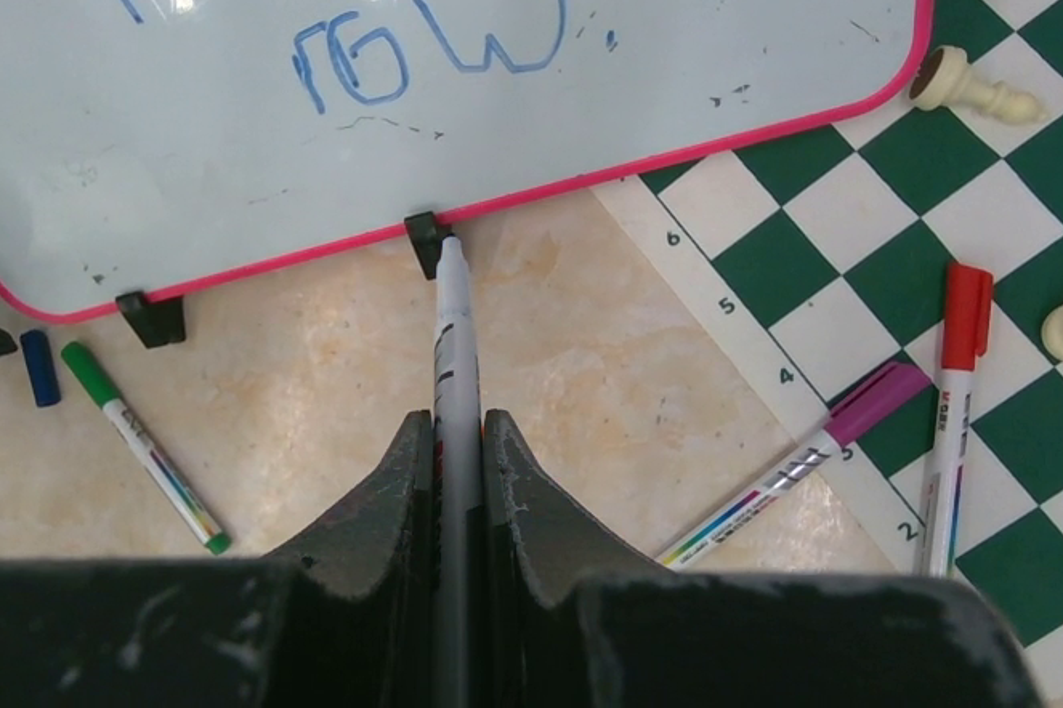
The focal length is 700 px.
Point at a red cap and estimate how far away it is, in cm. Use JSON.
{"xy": [967, 279], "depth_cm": 26.2}
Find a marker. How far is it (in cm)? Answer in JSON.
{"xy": [76, 354], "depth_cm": 36.7}
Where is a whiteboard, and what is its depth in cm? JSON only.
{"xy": [165, 114], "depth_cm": 27.6}
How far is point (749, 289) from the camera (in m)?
0.290
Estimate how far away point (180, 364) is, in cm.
36.1
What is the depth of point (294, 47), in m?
0.258
